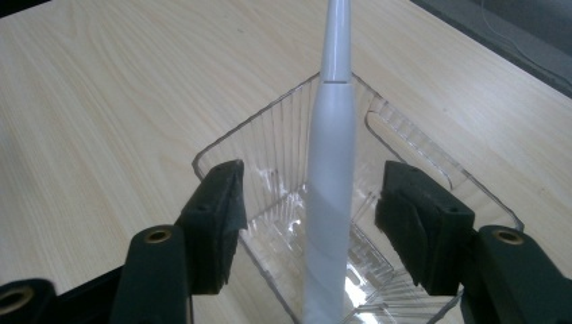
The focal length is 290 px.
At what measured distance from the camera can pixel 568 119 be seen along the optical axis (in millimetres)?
281

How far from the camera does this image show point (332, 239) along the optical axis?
0.144m

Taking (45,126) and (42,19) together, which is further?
(42,19)

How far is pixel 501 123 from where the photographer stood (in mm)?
277

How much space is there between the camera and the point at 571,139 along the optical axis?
271 mm

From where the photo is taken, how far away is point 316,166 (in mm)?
141

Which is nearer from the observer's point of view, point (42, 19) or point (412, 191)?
point (412, 191)

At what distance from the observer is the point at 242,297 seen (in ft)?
0.663

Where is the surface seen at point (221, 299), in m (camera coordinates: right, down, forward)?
(-0.043, 0.094, 0.201)

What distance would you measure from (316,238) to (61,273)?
0.622ft

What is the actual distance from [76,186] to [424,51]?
0.361m

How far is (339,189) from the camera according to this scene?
5.54 inches

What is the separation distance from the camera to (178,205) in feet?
0.758

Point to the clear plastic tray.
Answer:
[270,135]

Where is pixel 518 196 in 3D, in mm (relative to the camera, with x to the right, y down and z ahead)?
(196, 28, 243)

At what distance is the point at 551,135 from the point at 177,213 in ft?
1.123

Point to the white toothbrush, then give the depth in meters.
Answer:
[331,168], 0.139 meters

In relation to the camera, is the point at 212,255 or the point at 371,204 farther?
the point at 371,204

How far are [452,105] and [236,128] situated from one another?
9.49 inches
